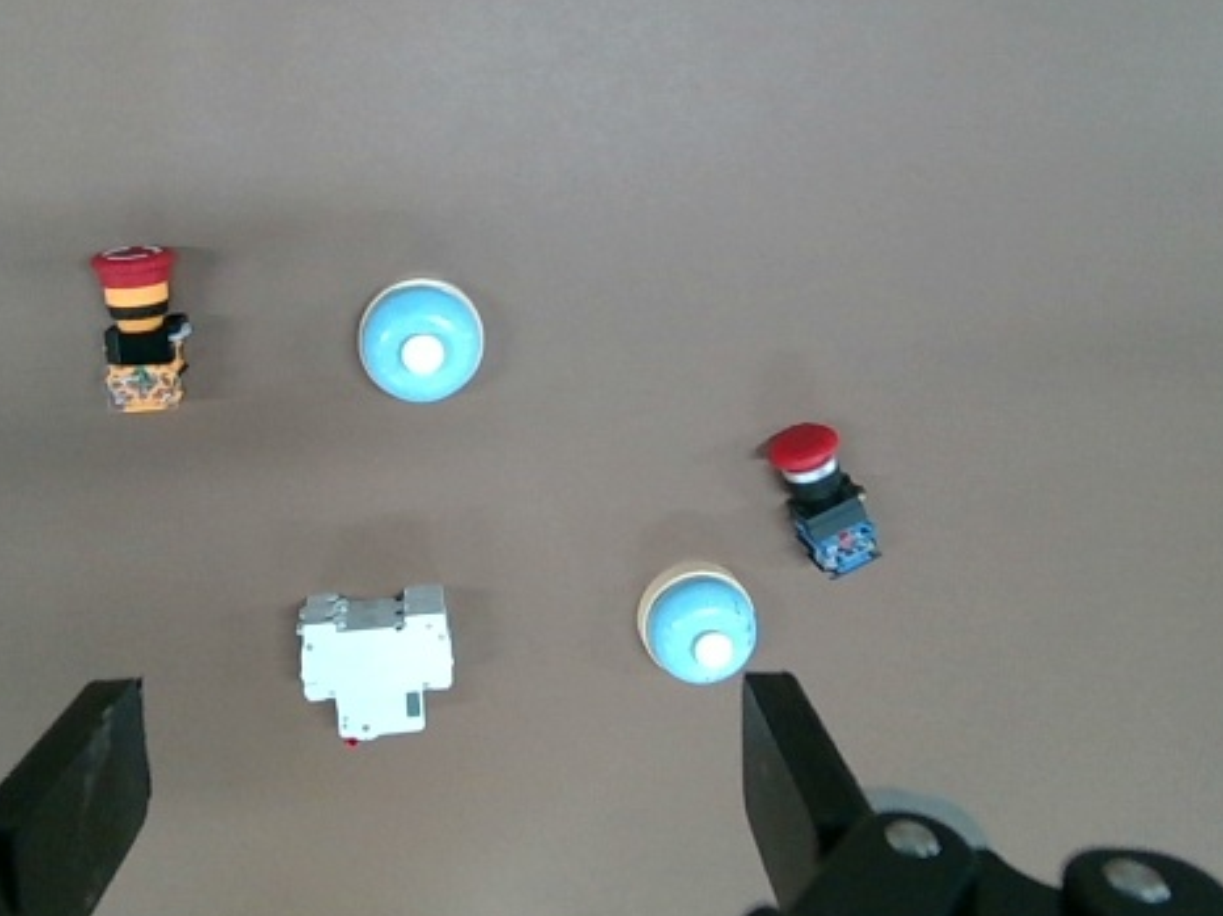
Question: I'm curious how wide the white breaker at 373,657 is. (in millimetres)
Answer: 78 millimetres

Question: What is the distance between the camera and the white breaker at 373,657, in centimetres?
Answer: 52.3 centimetres

